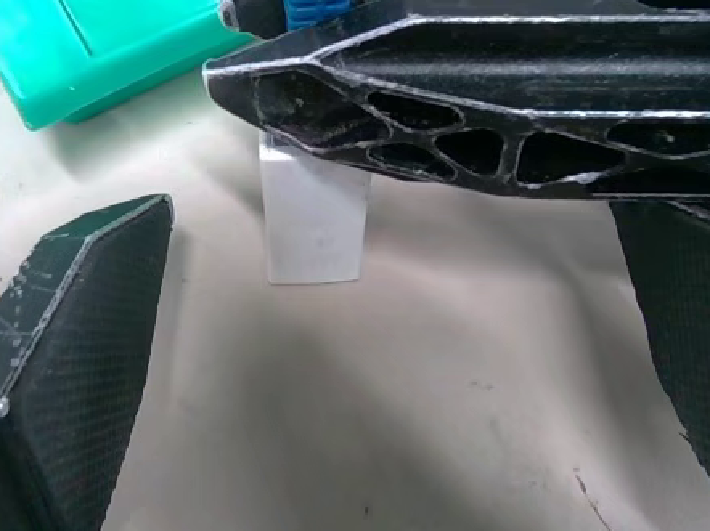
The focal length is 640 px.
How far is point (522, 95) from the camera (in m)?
0.069
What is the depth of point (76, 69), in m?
0.104
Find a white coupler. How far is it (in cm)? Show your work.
Position in the image: (314, 212)
Edges: (264, 208), (367, 208)
Size in the image = 367 - 264 = 103 px
Physical size ≈ 1.6 cm
Distance = focal length * physical size / size in the image = 640 * 1.6 / 103 = 9.9 cm
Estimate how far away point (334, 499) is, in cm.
9.0
